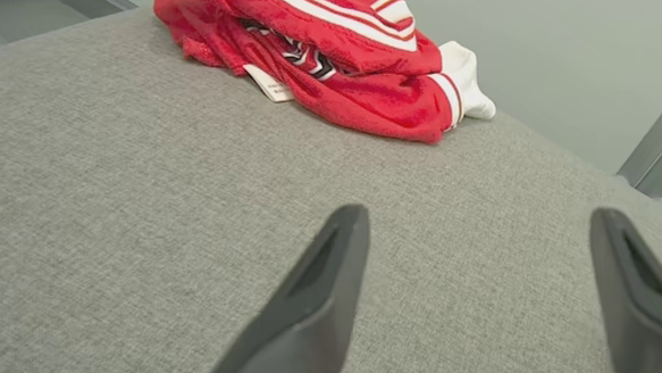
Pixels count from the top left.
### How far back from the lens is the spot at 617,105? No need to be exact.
0.66 m

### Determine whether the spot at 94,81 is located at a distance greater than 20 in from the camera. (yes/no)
no

